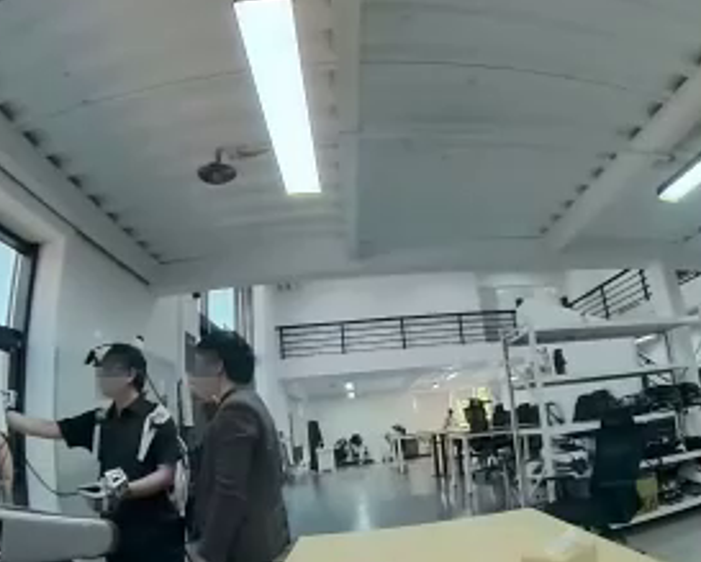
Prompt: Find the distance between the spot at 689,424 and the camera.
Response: 2.792 metres

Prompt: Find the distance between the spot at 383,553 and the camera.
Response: 1.068 metres

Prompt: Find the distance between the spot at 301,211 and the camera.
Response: 3.049 metres

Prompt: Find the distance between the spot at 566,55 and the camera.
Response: 1.725 metres

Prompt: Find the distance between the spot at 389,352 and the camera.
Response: 5.007 metres

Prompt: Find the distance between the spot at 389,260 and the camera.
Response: 3.495 metres

